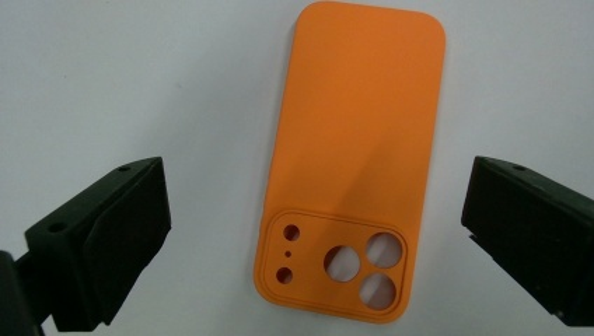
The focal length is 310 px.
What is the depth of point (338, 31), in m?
0.15
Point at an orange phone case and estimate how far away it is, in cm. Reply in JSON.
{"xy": [349, 168], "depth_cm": 14.9}
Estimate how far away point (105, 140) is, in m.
0.17
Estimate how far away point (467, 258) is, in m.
0.15
